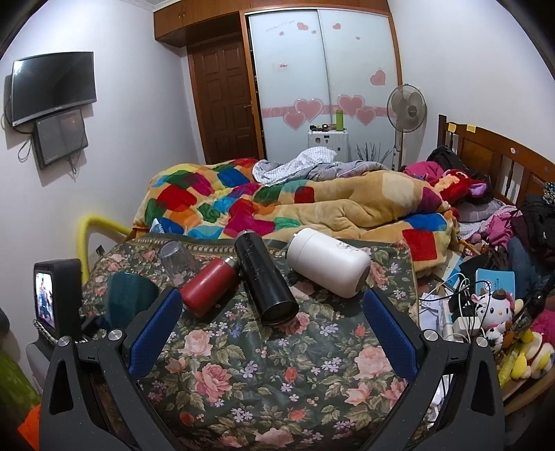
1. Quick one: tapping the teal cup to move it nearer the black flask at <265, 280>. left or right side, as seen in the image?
left
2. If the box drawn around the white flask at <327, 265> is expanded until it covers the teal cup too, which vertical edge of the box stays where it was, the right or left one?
right
